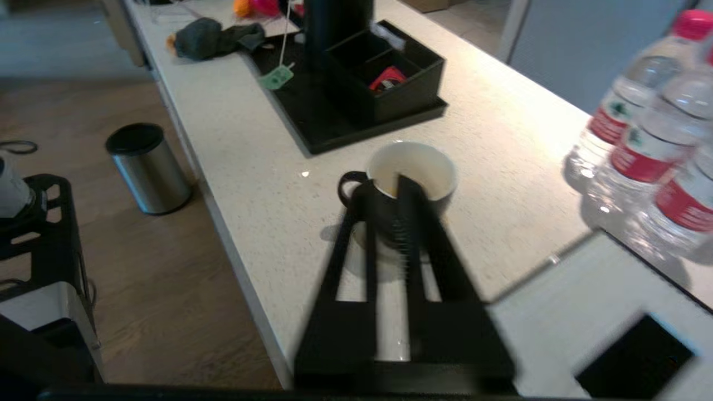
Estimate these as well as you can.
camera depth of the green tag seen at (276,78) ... 622 mm.
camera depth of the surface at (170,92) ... 620 mm.
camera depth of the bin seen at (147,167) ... 1353 mm.
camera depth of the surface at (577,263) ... 221 mm.
